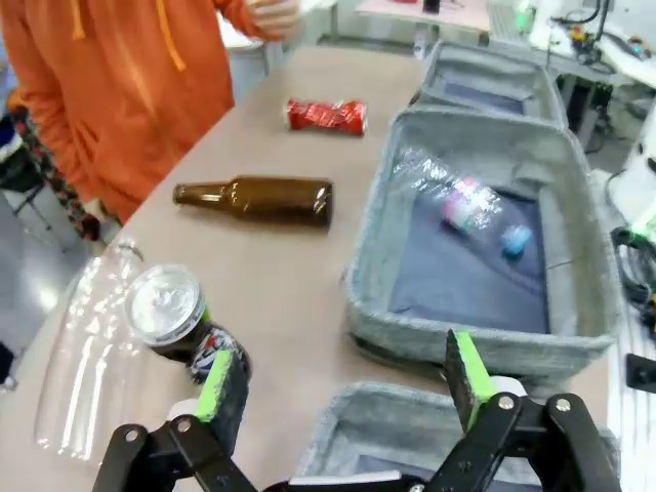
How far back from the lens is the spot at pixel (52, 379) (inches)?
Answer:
11.7 in
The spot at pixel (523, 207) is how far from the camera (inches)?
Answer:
16.9 in
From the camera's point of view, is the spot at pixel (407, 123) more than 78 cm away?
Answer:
No
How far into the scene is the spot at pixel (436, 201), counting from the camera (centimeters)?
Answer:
43.6 cm
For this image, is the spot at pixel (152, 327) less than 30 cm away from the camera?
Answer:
Yes
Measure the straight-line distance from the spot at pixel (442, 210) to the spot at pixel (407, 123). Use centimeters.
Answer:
11.2 cm
